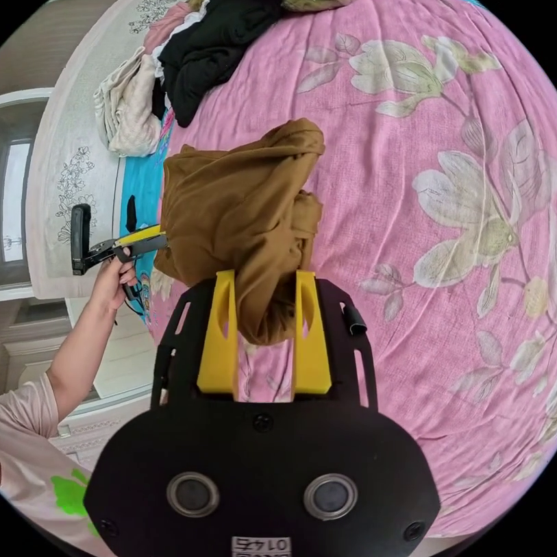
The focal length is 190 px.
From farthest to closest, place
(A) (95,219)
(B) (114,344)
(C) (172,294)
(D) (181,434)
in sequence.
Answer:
(B) (114,344)
(A) (95,219)
(C) (172,294)
(D) (181,434)

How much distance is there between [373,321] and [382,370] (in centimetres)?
4.7

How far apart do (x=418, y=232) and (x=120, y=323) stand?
1.49 m

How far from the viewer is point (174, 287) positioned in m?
0.36

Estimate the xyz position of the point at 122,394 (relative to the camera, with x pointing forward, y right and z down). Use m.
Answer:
(1.104, -1.278, 1.001)

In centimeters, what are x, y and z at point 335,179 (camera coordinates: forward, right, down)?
(15.1, 5.1, -8.5)

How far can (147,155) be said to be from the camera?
488 mm

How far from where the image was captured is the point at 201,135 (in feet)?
0.87

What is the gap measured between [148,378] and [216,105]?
184.8cm

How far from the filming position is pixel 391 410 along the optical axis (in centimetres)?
14.2

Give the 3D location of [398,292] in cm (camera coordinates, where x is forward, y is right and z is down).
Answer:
(13.7, 9.5, 1.1)

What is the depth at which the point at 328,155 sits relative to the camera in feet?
0.49

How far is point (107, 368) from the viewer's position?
0.97 meters

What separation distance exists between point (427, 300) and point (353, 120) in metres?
0.16

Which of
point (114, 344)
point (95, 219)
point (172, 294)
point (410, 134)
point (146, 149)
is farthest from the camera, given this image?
point (114, 344)

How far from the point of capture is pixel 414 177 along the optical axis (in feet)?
0.37

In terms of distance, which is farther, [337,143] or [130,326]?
[130,326]

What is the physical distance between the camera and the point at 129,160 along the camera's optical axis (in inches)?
23.18

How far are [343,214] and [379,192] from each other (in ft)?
0.12

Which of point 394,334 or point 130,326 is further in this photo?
point 130,326

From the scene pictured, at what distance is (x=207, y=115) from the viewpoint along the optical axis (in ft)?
0.82

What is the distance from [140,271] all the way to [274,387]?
593 millimetres

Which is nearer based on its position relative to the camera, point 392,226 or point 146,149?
point 392,226
